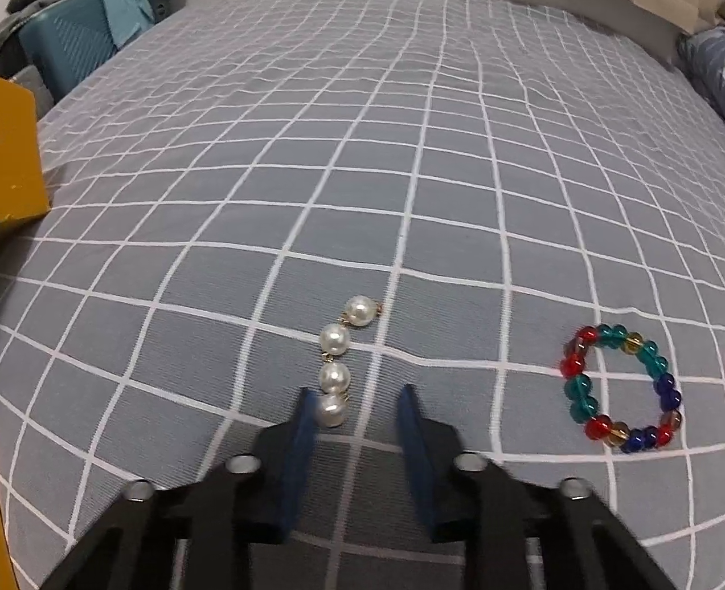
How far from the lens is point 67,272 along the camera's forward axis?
0.505ft

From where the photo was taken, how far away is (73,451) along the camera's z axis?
0.10 m

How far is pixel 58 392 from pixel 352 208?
0.564 ft

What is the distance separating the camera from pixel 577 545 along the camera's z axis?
4.6cm

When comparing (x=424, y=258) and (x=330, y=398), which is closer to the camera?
(x=330, y=398)

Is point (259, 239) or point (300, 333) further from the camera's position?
point (259, 239)

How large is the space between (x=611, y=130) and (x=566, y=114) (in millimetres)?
62

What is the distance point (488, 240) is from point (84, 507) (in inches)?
8.48

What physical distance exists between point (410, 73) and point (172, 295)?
332 millimetres

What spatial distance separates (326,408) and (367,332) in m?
0.04

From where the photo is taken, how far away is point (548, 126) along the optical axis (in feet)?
0.86

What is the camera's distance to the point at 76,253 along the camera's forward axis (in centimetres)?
16.3

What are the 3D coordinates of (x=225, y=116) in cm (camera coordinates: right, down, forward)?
(-11.9, -16.0, 26.4)

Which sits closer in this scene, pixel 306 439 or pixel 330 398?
pixel 306 439

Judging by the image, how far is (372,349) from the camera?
0.13 metres

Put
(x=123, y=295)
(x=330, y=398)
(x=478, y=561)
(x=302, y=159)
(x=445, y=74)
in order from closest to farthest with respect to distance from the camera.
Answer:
(x=478, y=561)
(x=330, y=398)
(x=123, y=295)
(x=302, y=159)
(x=445, y=74)

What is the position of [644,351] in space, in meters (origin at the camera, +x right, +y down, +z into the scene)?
(0.132, 0.024, 0.123)

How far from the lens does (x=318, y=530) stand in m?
0.09

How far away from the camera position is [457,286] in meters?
0.15

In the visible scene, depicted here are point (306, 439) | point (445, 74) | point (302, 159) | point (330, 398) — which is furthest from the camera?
point (445, 74)

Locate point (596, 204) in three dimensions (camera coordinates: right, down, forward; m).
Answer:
(0.157, -0.063, 0.193)

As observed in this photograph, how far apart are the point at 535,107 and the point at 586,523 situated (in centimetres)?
36.2

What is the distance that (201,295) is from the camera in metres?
0.14
